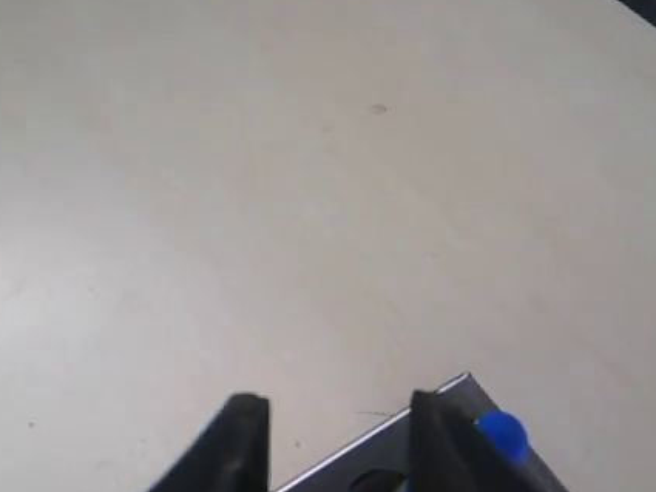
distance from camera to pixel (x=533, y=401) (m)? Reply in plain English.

The range from the camera to pixel (x=533, y=401) is 0.297 meters.

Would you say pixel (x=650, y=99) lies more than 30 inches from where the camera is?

No

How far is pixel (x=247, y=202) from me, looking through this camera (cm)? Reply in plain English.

The range from the camera to pixel (x=247, y=202) is 35.6 centimeters.

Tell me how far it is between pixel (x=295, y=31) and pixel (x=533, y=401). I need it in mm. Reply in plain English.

As the crow flies, pixel (x=295, y=31) to pixel (x=533, y=401) is 254 millimeters.

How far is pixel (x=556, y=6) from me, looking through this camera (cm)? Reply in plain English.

The estimated depth of pixel (x=556, y=6) from the camera is 46.6 centimeters.

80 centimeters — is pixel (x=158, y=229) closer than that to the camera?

Yes

